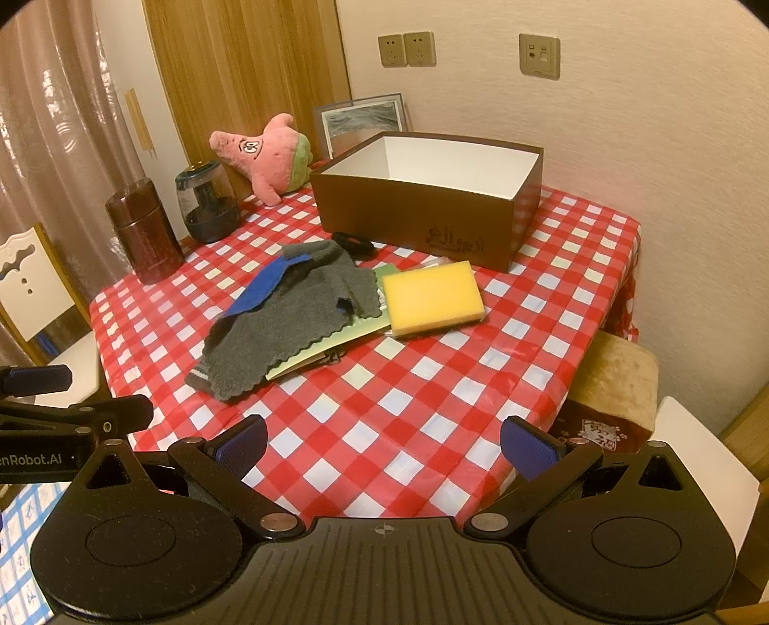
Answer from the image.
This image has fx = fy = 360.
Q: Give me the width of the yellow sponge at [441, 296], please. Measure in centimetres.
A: 7.3 cm.
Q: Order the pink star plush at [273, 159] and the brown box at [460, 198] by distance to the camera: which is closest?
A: The brown box.
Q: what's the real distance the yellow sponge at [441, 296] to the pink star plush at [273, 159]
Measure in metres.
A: 0.531 m.
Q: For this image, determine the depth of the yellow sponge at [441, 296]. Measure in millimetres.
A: 411 mm.
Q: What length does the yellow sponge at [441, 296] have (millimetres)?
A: 109 mm.
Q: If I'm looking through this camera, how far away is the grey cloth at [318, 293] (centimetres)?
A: 45.0 cm.
